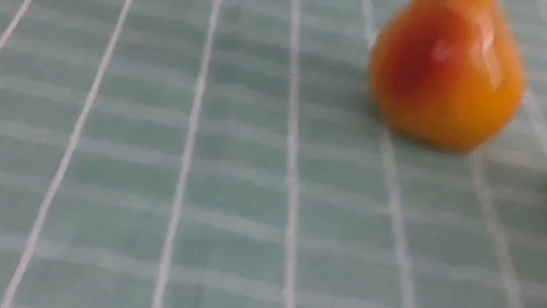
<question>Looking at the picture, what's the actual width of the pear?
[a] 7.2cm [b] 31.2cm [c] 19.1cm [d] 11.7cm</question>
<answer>a</answer>
